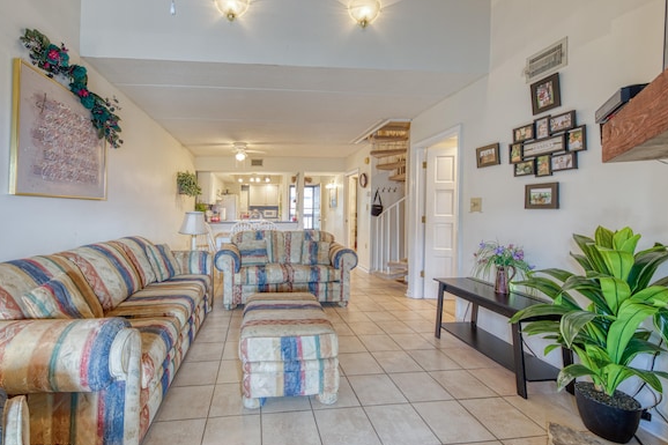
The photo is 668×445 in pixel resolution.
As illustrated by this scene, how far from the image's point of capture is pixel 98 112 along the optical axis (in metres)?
2.86

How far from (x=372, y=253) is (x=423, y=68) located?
12.6 feet

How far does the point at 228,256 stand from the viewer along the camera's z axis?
12.7 ft

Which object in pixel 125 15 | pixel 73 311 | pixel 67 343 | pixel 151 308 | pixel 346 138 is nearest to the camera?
pixel 67 343

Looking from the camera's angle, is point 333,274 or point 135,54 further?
point 333,274

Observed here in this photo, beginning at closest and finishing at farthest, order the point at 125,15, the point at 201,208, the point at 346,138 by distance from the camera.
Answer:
1. the point at 125,15
2. the point at 346,138
3. the point at 201,208

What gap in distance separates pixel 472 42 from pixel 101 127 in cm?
332

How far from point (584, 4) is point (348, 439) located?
294cm

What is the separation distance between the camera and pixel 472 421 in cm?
182

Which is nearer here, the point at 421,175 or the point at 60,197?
the point at 60,197

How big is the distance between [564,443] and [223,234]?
632 cm

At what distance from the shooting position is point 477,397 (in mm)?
2074

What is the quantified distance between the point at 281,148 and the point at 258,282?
353 cm

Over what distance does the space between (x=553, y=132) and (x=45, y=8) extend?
3.51 m

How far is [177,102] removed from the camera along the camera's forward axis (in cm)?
386

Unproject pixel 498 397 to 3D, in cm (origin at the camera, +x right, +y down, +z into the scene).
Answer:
(102, 108, 208)

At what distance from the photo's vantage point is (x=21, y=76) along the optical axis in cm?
204

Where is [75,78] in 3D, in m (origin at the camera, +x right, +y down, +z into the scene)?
(-1.87, -1.05, 2.51)

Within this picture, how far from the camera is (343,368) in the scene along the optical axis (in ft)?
8.06

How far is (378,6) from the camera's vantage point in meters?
2.87

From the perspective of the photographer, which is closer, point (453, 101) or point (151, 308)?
point (151, 308)

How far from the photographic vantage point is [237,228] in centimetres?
657

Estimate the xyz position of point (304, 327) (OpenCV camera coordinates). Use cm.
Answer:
(-17, 63, 201)
